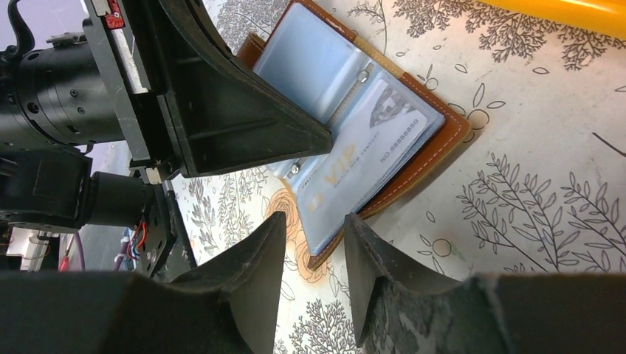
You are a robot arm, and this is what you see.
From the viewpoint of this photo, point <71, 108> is 16.4 centimeters away.
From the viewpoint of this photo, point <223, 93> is 17.0 centimeters away.
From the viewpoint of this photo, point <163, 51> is 15.2 centimeters away.
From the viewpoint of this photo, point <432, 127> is 13.9 centimeters away.
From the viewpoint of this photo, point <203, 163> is 18.0 centimeters away.
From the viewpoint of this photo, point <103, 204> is 35.2 centimeters away.
